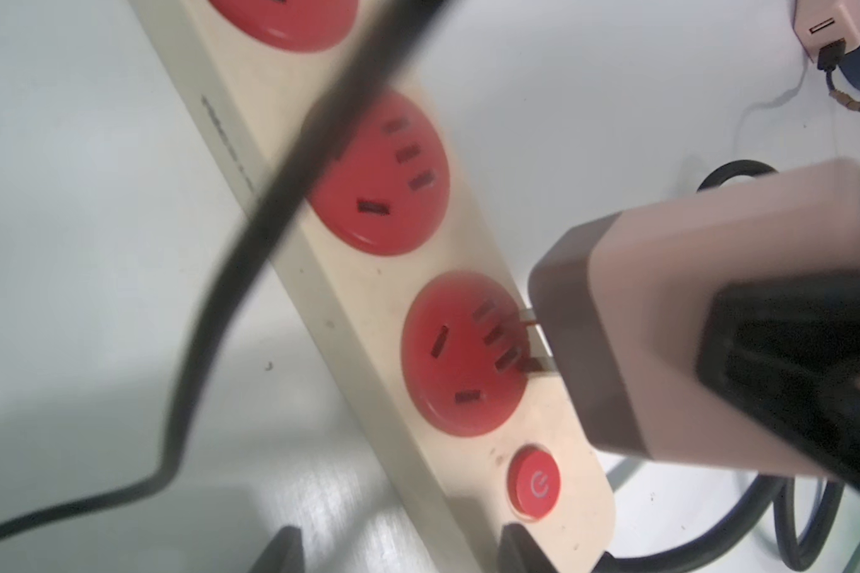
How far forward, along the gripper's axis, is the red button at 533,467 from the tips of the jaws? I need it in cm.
1.2 cm.

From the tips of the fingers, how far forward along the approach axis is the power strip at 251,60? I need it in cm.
3.2 cm.

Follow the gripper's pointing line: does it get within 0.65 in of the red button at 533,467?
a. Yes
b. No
b. No

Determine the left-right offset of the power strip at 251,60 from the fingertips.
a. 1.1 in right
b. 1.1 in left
b. 1.1 in left

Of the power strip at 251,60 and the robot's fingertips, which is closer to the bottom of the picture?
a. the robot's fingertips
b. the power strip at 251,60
a. the robot's fingertips

